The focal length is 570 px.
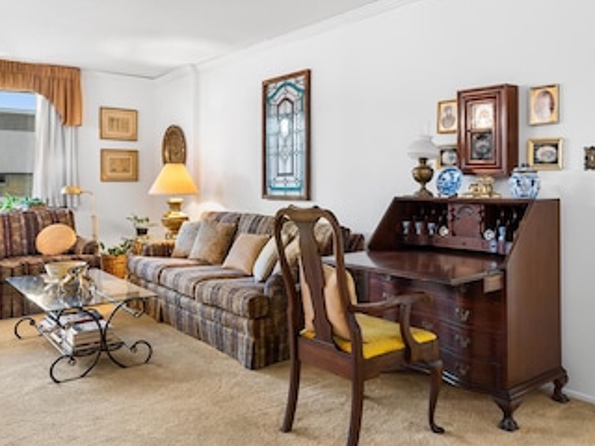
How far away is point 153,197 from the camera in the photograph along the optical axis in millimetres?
7174

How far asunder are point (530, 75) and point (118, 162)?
511 centimetres

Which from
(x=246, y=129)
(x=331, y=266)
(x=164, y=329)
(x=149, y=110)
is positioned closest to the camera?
(x=331, y=266)

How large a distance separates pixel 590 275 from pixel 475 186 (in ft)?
2.49

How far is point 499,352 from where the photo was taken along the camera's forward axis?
2.76m

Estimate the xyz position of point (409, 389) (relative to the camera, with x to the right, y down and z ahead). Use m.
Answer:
(0.64, 0.93, 3.22)

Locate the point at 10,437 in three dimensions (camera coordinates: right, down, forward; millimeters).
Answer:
(-1311, 979, 2707)

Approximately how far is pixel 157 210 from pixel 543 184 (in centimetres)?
513

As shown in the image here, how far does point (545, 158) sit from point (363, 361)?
5.26 ft

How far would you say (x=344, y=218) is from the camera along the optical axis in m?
4.53

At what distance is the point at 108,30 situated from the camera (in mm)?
5005

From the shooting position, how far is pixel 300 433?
269 cm

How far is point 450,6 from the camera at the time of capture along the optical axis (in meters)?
3.58

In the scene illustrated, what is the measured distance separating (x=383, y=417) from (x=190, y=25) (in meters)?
3.57

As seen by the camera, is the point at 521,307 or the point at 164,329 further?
the point at 164,329

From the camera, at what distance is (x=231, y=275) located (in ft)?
14.5

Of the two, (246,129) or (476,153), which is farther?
(246,129)

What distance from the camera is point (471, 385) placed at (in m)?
2.88

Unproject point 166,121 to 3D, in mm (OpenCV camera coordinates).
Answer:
(-1606, -1256, 7020)

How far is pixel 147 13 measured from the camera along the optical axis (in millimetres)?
4534

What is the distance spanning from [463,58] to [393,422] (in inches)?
87.0

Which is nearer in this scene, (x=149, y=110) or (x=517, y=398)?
(x=517, y=398)

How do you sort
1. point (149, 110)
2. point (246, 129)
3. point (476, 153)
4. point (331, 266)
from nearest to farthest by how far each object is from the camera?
point (331, 266) < point (476, 153) < point (246, 129) < point (149, 110)
